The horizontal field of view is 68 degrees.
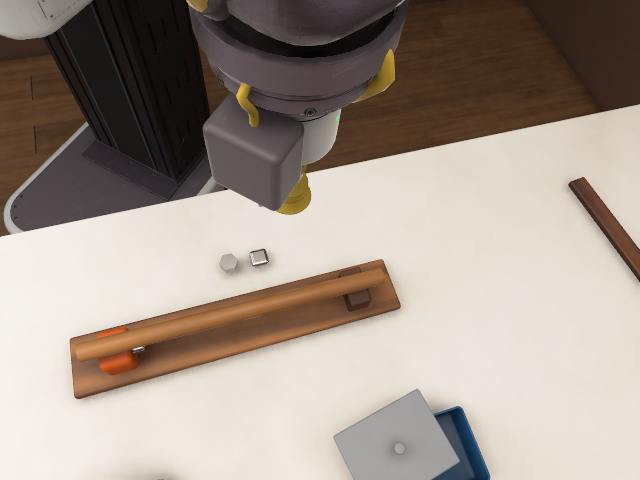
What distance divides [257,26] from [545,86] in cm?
231.3

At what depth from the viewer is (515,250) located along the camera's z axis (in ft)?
2.753

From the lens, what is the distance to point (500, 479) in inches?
26.41

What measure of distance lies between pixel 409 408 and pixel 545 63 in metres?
2.059

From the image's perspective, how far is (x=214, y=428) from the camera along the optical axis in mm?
667

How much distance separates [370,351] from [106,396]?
1.286 feet

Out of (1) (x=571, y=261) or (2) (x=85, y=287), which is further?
(1) (x=571, y=261)

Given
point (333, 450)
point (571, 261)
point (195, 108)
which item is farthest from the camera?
point (195, 108)

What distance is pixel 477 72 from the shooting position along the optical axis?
6.904 feet

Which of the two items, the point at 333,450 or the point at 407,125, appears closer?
the point at 333,450

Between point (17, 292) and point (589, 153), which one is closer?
point (17, 292)

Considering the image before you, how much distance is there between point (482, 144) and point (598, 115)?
0.286 meters

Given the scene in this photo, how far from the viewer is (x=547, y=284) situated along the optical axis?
0.815m

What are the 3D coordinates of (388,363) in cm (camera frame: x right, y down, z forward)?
(10.6, 19.1, 73.0)

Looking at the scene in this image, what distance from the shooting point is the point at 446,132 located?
1.935 m

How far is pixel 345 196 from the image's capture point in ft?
2.814

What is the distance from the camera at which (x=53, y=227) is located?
780 mm

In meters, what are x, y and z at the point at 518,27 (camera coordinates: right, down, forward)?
(0.954, -1.021, 2.264)

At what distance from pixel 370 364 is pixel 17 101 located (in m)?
1.802

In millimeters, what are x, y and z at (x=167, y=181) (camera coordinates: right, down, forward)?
(-459, -176, 1418)

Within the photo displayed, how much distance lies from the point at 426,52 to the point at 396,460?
1.932 meters

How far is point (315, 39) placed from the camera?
0.126 m

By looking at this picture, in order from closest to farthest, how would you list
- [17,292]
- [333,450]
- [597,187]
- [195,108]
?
[333,450] < [17,292] < [597,187] < [195,108]
